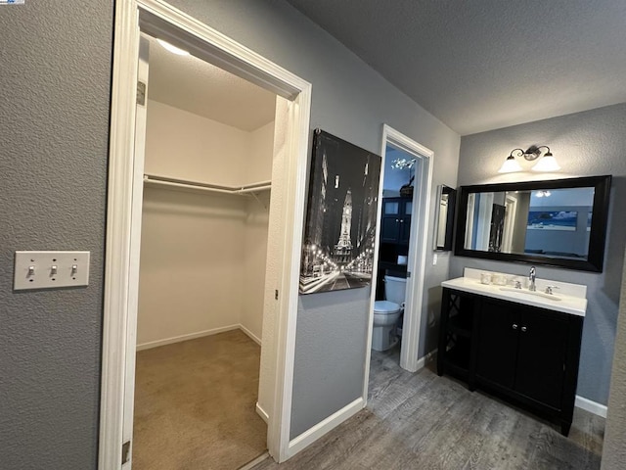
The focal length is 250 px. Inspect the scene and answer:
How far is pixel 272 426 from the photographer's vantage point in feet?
4.82

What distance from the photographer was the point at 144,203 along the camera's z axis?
2547 mm

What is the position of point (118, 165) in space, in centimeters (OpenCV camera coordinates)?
(-66, -23, 86)

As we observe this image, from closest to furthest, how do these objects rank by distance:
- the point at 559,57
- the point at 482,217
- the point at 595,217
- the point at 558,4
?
the point at 558,4
the point at 559,57
the point at 595,217
the point at 482,217

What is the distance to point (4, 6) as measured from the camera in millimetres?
706

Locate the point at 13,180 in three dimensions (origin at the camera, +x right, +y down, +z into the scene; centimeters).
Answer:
(-87, -16, 73)

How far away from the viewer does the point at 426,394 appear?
84.6 inches

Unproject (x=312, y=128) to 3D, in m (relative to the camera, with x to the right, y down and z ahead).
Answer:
(0.00, -0.60, 1.44)

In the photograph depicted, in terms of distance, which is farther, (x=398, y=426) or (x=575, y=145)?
(x=575, y=145)

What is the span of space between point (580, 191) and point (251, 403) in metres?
3.18

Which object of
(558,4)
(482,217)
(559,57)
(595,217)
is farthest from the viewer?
(482,217)

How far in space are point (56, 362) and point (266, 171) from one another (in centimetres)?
229

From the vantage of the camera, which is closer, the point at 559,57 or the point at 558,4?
the point at 558,4

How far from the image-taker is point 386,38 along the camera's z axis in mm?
1466

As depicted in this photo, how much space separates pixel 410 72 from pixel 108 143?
1.84 metres

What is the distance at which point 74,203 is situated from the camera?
32.1 inches

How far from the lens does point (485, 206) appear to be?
2645 millimetres

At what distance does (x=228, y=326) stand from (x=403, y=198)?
2.87m

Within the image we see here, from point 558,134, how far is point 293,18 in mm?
2494

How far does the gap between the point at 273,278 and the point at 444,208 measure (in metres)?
1.98

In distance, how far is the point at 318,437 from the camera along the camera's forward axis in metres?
1.62

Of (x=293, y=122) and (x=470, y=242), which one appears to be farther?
(x=470, y=242)

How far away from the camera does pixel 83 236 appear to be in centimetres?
83
